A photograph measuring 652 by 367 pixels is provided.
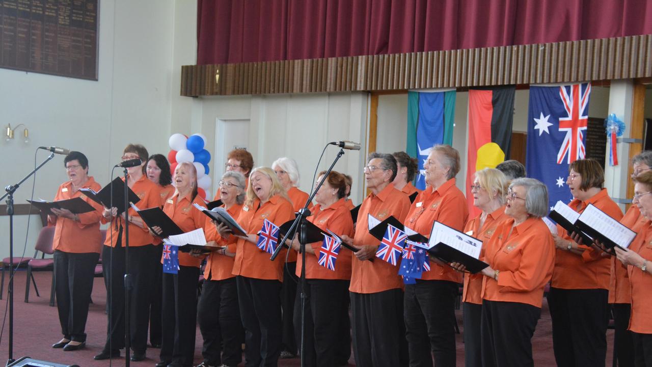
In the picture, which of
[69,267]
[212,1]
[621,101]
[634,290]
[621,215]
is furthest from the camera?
[212,1]

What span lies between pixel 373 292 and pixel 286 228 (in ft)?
2.19

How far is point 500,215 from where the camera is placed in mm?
3697

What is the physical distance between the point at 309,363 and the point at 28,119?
21.6 feet

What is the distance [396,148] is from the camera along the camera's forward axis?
385 inches

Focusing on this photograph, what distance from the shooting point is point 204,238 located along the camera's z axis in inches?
176

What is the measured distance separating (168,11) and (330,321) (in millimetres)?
8120

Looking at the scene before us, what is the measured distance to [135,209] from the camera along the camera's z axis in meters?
4.70

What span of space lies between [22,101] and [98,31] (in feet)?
5.27

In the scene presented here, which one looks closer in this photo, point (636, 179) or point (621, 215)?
point (636, 179)

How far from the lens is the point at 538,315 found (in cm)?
343

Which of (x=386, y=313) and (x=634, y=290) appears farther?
(x=386, y=313)

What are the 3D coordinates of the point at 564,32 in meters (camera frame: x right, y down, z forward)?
(2.74, -1.73, 7.74)

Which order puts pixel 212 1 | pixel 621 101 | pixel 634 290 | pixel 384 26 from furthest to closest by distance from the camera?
pixel 212 1 → pixel 384 26 → pixel 621 101 → pixel 634 290

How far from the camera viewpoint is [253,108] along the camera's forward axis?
34.3 feet

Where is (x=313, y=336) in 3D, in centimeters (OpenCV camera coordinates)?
(-9, 108, 477)

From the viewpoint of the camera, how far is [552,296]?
404 cm

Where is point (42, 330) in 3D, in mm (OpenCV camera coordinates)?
(-2537, 1311, 6023)

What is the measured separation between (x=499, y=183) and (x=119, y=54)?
8.12 meters

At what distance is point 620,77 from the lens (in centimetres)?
709

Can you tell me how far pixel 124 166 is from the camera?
404cm

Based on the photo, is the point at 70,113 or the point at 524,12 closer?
the point at 524,12

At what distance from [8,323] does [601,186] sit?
5.27 meters
